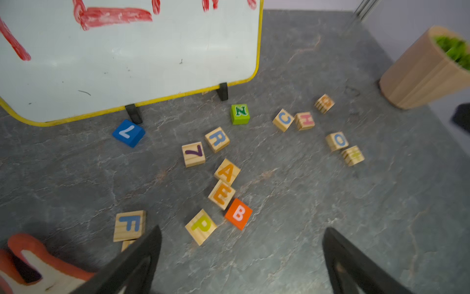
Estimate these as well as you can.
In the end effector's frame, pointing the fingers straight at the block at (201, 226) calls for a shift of 2 in left and 4 in down.
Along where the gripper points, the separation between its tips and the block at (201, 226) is 3 in.
